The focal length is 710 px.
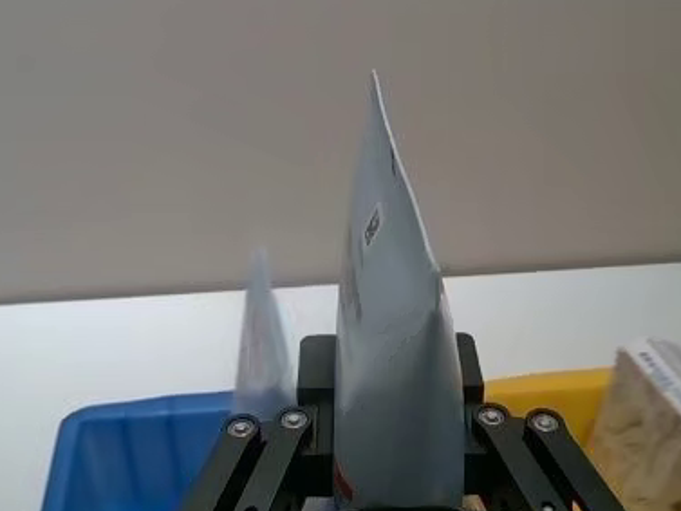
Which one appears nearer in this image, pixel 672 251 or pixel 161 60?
pixel 161 60

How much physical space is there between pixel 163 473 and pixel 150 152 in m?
0.223

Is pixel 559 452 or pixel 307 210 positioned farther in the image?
pixel 307 210

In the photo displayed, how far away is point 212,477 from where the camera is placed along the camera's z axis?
143 mm

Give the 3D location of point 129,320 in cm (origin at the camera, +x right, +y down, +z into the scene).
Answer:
(-15.8, 4.9, 53.7)

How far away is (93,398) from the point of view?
46.6cm

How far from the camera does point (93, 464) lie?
393mm

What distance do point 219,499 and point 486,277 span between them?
1.660 feet

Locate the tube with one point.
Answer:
(391, 331)

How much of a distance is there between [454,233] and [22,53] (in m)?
0.350

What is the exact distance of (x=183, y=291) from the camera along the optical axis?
574 mm

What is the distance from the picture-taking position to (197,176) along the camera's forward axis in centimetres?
52.2

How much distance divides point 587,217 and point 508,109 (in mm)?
146

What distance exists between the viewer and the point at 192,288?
575 mm

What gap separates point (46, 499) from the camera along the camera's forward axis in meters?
0.341

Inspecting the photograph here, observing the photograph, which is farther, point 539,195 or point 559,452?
point 539,195

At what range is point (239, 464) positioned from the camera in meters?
0.146

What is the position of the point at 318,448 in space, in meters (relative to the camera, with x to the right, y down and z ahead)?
(-0.005, 0.042, 0.152)
